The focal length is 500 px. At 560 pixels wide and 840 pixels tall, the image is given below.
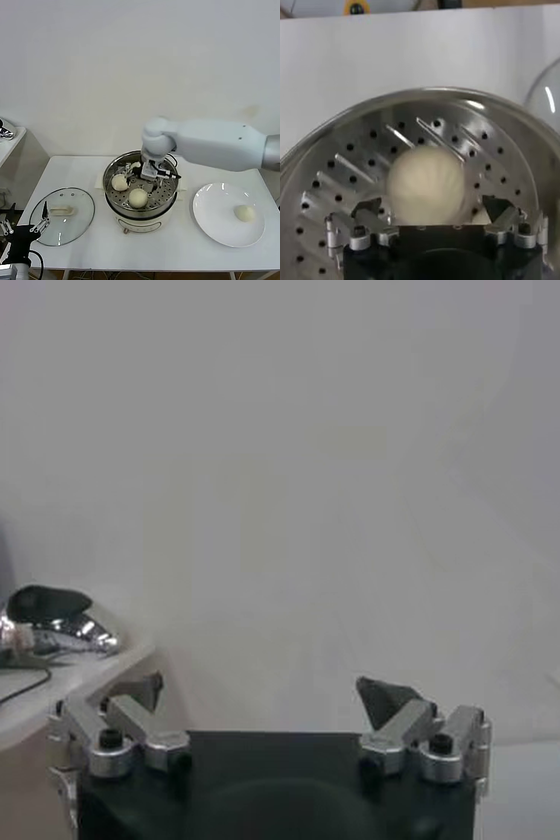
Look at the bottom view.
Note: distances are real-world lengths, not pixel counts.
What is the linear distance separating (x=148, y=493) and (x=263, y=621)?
0.258 meters

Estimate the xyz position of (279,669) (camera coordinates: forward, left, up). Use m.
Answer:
(0.731, 0.003, -0.161)

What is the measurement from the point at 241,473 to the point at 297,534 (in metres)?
0.119

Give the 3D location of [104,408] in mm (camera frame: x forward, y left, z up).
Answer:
(747, 270, 231)

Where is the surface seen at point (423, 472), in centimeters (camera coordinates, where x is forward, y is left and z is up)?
(68.0, -18.9, 11.6)

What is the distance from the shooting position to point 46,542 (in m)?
0.778

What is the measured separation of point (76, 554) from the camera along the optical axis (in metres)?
0.771

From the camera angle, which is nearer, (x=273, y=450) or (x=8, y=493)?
(x=273, y=450)

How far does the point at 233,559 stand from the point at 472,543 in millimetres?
326

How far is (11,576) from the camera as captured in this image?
0.792 metres

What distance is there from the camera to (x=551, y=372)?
2.118 feet

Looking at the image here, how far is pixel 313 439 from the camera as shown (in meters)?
0.701

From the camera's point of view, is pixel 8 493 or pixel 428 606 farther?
pixel 8 493

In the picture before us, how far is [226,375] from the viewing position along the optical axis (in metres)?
0.714

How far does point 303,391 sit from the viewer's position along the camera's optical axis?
0.698 metres

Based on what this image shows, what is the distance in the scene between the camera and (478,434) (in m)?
0.666

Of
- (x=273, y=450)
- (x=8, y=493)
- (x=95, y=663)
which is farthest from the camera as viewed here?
(x=8, y=493)

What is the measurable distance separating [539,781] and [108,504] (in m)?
0.673

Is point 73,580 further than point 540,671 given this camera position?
Yes

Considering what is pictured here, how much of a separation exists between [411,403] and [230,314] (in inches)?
11.19

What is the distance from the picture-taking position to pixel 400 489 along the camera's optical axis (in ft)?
2.253

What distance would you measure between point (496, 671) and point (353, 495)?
302mm

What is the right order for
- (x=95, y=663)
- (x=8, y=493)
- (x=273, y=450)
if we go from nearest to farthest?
(x=95, y=663), (x=273, y=450), (x=8, y=493)
